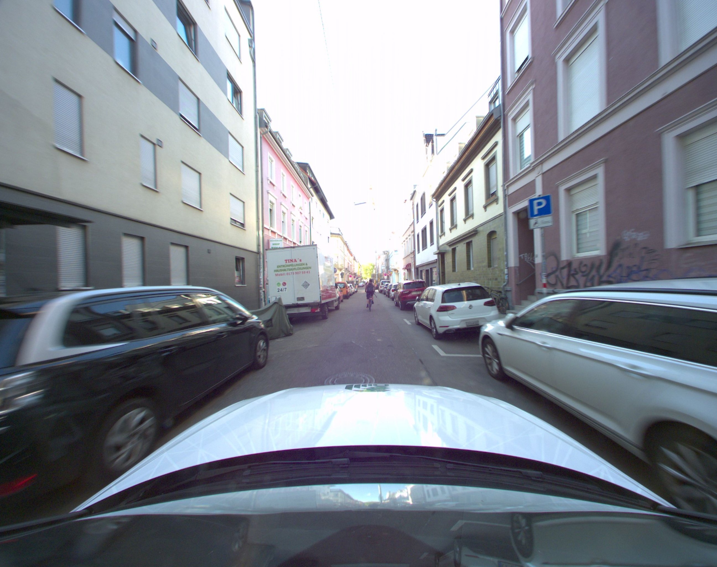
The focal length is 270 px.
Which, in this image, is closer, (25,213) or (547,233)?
(25,213)

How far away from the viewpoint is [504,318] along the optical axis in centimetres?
368

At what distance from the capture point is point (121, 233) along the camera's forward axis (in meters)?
6.78

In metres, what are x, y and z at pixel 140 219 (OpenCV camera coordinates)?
(-6.17, -1.70, 7.41)

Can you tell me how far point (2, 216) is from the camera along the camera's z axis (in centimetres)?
374

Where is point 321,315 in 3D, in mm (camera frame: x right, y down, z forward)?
(-1824, 1442, 11686)

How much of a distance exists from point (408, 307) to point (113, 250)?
1406 centimetres

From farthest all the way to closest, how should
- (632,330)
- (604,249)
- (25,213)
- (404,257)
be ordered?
(404,257) > (604,249) > (25,213) > (632,330)

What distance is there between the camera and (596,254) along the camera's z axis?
21.8 feet

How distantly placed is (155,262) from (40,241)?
284 centimetres

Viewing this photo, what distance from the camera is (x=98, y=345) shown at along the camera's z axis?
7.23 feet

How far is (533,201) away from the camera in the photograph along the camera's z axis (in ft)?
19.1

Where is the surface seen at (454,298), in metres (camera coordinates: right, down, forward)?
(2.40, 0.42, 7.06)

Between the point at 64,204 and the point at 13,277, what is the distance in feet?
5.70

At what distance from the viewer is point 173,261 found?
876 centimetres

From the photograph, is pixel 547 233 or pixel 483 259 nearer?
pixel 547 233

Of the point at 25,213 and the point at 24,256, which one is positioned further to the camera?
the point at 24,256

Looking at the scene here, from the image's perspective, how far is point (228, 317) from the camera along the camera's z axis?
4344 millimetres

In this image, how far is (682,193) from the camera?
4.90 m

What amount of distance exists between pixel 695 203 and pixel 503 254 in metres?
6.39

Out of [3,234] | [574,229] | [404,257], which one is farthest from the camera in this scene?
[404,257]

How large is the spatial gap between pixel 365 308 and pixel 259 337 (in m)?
11.3

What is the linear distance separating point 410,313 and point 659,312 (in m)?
11.5
